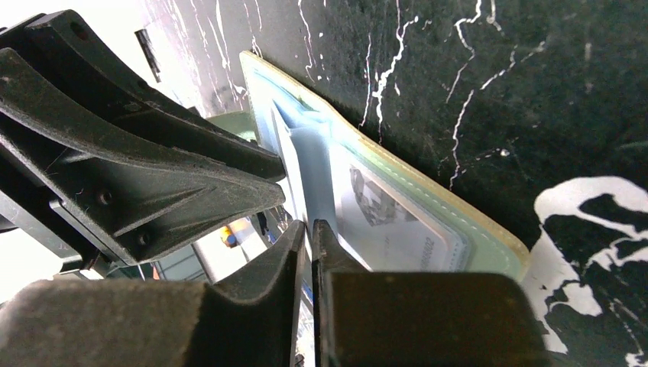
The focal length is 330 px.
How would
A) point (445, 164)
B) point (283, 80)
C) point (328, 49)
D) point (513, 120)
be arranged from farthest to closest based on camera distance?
1. point (283, 80)
2. point (328, 49)
3. point (445, 164)
4. point (513, 120)

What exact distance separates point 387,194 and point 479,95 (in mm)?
45

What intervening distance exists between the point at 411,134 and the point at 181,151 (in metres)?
0.102

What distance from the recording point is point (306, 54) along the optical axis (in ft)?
0.403

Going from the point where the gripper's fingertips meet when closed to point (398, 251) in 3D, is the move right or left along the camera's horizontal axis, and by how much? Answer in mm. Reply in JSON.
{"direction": "right", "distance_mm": 34}

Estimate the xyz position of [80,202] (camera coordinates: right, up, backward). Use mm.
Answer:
(-98, -6, -131)

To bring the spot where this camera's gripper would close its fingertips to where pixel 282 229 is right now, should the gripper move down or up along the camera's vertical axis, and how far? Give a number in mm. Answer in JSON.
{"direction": "down", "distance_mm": 26}

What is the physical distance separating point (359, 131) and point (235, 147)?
0.088 metres

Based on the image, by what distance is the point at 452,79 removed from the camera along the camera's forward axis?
7.4cm

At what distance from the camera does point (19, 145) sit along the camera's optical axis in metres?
0.112

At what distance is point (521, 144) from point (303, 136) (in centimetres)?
7.9

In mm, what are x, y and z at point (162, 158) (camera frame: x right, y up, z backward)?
(-67, 12, -136)

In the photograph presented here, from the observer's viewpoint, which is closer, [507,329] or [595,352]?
[507,329]

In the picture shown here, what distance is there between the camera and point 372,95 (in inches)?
3.97

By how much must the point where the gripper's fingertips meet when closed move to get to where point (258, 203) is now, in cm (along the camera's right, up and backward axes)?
(-2.5, 0.9, -1.5)

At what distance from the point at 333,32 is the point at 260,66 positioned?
66 mm

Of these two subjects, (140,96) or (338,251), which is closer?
(338,251)

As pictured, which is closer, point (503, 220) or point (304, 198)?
point (503, 220)

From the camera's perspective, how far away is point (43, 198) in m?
0.135

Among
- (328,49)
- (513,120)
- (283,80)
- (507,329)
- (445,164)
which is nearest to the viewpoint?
(507,329)

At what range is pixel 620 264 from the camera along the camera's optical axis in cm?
6.1

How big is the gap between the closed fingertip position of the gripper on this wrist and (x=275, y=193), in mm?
26

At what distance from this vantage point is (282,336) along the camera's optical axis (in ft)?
0.259

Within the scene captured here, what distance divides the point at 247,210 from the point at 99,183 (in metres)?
0.065

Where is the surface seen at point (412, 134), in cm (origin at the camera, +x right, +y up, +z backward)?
(2.5, 1.5, -9.4)

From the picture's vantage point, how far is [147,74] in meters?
0.606

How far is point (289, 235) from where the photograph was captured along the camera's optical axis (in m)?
0.120
